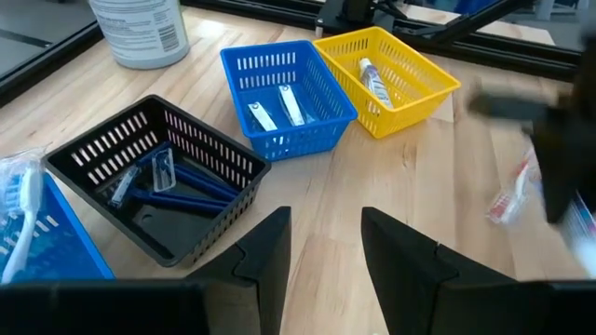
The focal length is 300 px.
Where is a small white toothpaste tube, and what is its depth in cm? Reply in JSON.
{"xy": [371, 79], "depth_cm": 39.2}
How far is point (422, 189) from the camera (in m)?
0.315
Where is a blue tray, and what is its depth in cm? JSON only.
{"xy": [65, 257], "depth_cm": 22.8}
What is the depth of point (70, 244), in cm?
23.0
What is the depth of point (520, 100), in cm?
19.9
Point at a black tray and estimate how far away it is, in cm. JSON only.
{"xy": [174, 234], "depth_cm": 26.4}
